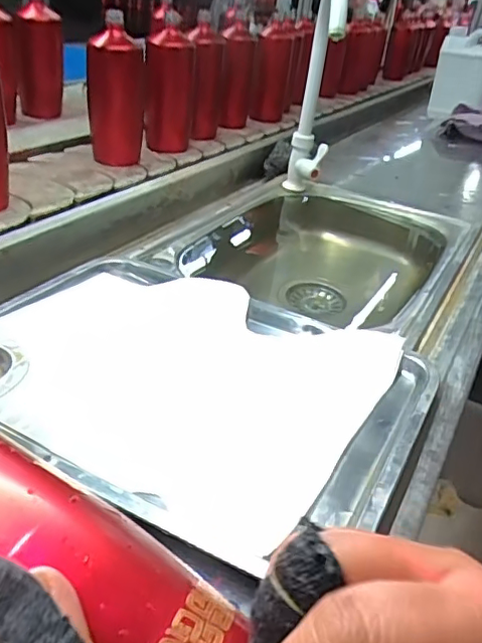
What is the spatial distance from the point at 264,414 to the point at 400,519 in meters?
0.235

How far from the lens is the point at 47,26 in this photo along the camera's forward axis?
3.452 ft

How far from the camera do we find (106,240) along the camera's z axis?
0.812 m

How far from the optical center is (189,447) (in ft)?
1.960

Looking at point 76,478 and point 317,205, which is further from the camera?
point 317,205

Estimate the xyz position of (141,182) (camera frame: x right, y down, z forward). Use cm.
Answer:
(-14.8, -20.6, 86.0)

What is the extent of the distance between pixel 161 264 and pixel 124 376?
153 mm

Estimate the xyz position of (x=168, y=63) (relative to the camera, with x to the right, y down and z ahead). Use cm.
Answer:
(-12.2, -43.2, 97.2)

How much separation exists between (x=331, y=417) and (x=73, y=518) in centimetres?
38.2

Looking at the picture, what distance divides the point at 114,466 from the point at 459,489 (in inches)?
34.64

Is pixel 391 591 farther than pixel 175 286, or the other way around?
pixel 175 286

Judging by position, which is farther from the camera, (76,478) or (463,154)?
(463,154)

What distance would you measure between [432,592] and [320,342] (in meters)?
0.418

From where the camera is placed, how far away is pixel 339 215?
100.6 cm

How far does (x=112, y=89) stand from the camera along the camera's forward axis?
2.972ft

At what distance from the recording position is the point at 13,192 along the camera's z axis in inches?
30.73

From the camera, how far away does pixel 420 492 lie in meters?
0.397

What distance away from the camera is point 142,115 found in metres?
0.980

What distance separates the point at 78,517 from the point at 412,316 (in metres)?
0.481

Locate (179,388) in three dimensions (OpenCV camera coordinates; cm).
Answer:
(-6.4, 7.0, 59.8)

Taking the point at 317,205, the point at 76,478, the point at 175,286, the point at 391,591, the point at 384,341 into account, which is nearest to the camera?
the point at 391,591

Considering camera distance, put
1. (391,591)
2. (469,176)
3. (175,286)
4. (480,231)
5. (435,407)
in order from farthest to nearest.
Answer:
(469,176) > (480,231) > (175,286) > (435,407) > (391,591)

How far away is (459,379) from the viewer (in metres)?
0.521
